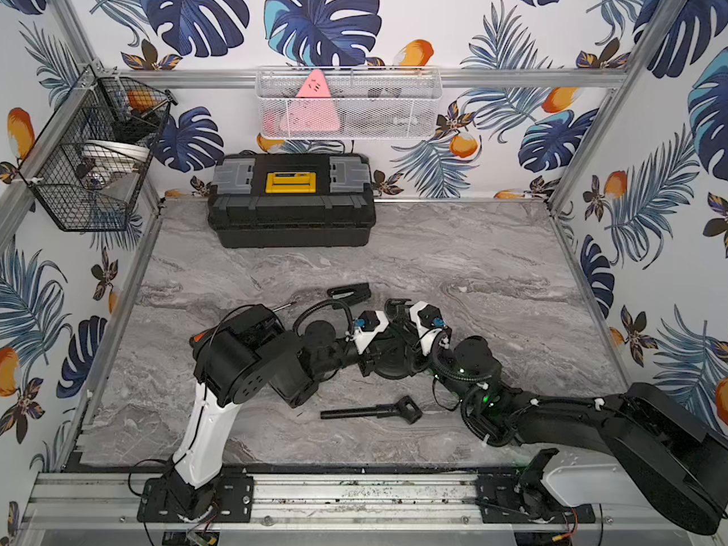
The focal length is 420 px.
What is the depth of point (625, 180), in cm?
97.2
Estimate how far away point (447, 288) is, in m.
1.051
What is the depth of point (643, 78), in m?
0.918
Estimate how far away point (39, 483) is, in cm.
78.7
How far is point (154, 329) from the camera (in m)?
0.982
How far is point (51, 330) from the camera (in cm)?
82.6
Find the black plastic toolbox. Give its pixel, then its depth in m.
(257, 200), 0.993 m
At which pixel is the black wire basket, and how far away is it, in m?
(86, 172), 0.853 m
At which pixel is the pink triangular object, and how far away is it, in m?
(312, 106), 0.938 m
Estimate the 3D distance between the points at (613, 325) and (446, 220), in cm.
48.3
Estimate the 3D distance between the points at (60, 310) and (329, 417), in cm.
58.9
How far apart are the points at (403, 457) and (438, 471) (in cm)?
7.1
